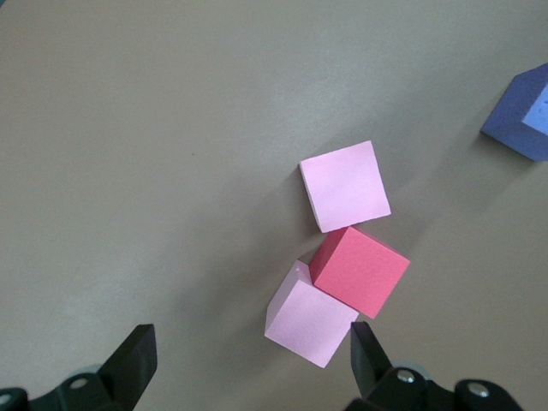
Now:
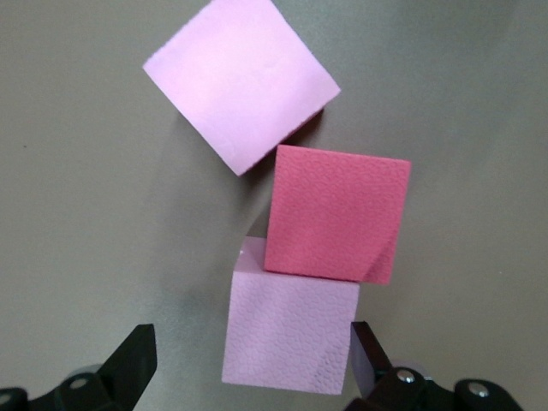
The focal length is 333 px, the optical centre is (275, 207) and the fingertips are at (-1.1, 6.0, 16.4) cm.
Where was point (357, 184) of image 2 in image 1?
[379, 261]
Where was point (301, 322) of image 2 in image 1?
[320, 320]
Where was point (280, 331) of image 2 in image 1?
[308, 320]
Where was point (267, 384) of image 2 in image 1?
[288, 346]
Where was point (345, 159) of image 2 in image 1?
[378, 247]
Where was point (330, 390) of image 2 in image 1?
[319, 363]
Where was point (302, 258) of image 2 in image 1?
[335, 287]
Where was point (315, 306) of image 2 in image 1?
[331, 315]
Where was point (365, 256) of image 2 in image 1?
[367, 299]
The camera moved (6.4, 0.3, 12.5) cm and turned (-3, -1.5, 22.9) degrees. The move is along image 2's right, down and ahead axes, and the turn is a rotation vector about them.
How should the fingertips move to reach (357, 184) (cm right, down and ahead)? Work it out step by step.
In image 1: (379, 261)
Lens distortion: small
Corrected for the turn = (379, 261) rotated by (3, 1.5, -22.9) degrees = (398, 198)
Shift in x = 398 - 357 = 41 px
Pixels from centre = 398 - 275 = 123 px
Depth = (focal length * move right - pixels from centre * move ahead) / shift = (333 * 6.4 - 123 * 12.5) / 41 = (2131.2 - 1537.5) / 41 = 593.7 / 41 = 14.5 cm
Right of the camera = (x - centre x) * depth / focal length = (357 - 275) * 14.5 / 333 = 3.6 cm
Down from the camera = (y - centre y) * depth / focal length = (184 - 207) * 14.5 / 333 = -1.0 cm
From the fingertips = (right, down, depth) - fingertips = (3.6, -1.0, 14.5) - (-1.1, 6.0, 16.4) = (4.7, -7.0, -1.9) cm
Between the fingers? no
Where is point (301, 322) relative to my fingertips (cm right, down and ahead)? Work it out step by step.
In image 1: (320, 320)
Lens distortion: small
Corrected for the turn = (320, 320) rotated by (3, 1.5, -22.9) degrees = (365, 274)
Shift in x = 365 - 301 = 64 px
Pixels from centre = 365 - 275 = 90 px
Depth = (focal length * move right - pixels from centre * move ahead) / shift = (333 * 6.4 - 90 * 12.5) / 64 = (2131.2 - 1125) / 64 = 1006.2 / 64 = 15.7 cm
Right of the camera = (x - centre x) * depth / focal length = (301 - 275) * 15.7 / 333 = 1.2 cm
Down from the camera = (y - centre y) * depth / focal length = (322 - 207) * 15.7 / 333 = 5.4 cm
From the fingertips = (right, down, depth) - fingertips = (1.2, 5.4, 15.7) - (-1.1, 6.0, 16.4) = (2.3, -0.6, -0.7) cm
Between the fingers? maybe
